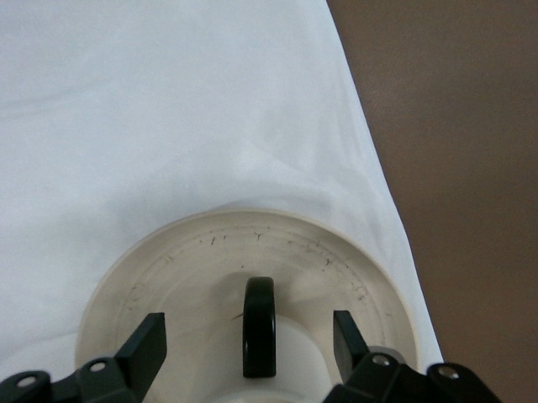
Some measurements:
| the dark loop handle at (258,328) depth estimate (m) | 0.16 |
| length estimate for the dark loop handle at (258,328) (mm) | 55 |
